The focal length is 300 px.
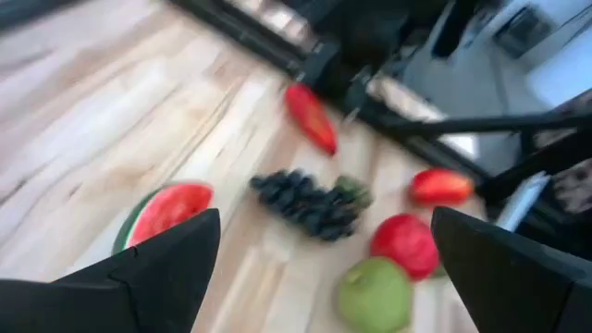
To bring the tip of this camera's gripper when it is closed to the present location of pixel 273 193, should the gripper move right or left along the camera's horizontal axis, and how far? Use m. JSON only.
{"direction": "left", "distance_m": 0.039}

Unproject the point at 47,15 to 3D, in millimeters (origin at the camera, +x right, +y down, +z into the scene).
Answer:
(-313, -192, 370)

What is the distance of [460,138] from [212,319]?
62.5cm

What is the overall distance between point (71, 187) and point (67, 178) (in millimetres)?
10

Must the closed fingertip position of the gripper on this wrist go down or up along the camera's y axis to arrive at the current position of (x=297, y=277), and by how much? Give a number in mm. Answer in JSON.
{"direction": "down", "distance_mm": 101}

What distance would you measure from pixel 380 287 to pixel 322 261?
0.079m

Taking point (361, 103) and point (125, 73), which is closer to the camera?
point (125, 73)

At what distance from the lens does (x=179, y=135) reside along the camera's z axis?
36.3cm

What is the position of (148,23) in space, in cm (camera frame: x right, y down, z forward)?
(-22.2, -21.6, 43.9)

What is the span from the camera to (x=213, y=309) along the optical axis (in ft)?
0.921

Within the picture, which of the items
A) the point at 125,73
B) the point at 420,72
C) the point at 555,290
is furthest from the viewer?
the point at 420,72

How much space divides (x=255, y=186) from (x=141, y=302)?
0.287 meters

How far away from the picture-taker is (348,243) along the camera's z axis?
0.385 meters

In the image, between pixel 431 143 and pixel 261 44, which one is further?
pixel 431 143

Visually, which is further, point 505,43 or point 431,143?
point 505,43

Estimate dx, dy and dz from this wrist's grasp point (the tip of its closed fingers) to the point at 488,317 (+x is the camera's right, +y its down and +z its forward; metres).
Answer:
(0.041, 0.021, -0.030)

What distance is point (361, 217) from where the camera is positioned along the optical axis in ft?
1.372

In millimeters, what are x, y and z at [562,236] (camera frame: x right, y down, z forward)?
(544, 138, 611)

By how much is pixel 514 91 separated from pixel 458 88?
120.4cm

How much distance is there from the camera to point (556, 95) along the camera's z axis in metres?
3.334

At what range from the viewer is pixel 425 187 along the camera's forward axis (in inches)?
17.96

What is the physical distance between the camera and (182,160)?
347 millimetres

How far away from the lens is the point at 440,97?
102.82 inches

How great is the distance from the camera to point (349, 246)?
1.260 feet

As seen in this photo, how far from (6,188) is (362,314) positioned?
1.123 ft

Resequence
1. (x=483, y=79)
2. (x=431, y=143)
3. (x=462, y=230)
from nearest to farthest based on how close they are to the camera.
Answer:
(x=462, y=230) < (x=431, y=143) < (x=483, y=79)

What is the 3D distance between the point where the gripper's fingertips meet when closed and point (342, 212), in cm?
26.0
